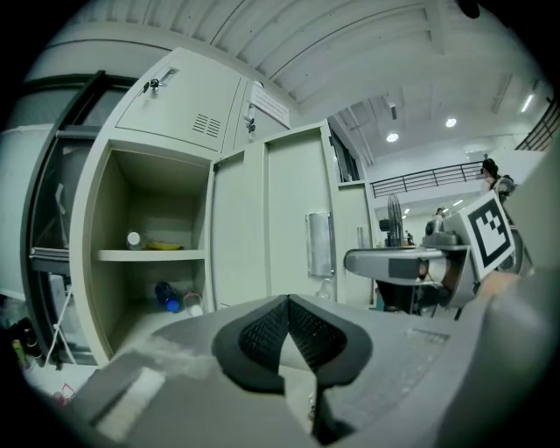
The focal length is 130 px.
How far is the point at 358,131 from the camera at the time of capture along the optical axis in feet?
12.23

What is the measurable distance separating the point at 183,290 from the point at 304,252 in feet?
2.01

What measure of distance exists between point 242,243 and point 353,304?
1.285ft

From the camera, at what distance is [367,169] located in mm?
5251

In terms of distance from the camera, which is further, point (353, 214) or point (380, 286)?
point (353, 214)

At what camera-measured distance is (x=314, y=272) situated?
17.3 centimetres

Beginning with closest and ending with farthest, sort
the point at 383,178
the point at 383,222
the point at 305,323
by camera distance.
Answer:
the point at 305,323 < the point at 383,222 < the point at 383,178

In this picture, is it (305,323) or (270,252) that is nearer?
(305,323)

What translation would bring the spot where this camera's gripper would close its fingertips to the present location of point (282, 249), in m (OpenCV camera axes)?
(-0.011, -0.020, 0.084)

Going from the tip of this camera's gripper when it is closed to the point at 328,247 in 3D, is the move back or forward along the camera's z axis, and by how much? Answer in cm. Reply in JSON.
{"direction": "forward", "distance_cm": 5.3}

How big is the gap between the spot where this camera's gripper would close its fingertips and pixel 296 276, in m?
0.08

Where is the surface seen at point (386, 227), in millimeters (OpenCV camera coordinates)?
(1177, 4, 1301)

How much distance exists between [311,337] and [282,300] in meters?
0.04

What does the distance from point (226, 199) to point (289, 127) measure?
47.3 cm

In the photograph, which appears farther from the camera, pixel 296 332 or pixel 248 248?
pixel 248 248

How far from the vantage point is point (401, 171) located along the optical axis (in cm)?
426.0

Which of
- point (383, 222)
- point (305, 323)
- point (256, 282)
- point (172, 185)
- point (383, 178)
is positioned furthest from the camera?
point (383, 178)

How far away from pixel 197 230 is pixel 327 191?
18.03 inches

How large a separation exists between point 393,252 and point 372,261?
22 millimetres

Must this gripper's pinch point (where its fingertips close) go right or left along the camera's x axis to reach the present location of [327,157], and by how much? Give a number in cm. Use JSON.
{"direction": "right", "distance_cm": 5.5}

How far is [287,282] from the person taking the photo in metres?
0.19

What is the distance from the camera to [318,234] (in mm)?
172

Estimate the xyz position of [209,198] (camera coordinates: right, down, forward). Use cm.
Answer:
(-15.8, -6.3, 25.6)

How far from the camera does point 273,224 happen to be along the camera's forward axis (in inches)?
7.99

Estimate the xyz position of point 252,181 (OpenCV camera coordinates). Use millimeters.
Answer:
(-55, -80, 219)

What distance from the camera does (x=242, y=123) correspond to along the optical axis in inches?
13.14

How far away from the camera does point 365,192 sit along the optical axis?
389 mm
